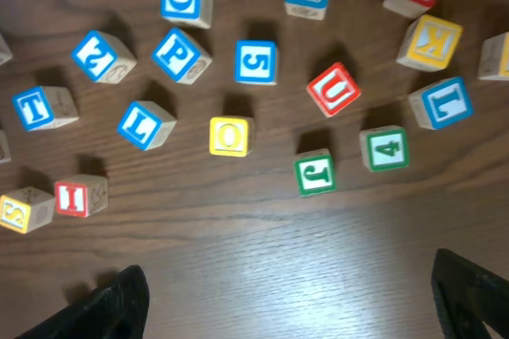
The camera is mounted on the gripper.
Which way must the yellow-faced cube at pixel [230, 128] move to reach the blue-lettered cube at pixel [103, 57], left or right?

left

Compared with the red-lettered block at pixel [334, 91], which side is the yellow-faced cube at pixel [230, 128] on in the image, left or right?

left

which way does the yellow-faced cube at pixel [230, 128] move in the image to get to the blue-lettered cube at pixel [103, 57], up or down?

up

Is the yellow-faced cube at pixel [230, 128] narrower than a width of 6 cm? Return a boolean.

true

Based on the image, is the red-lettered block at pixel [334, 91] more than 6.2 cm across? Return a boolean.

false

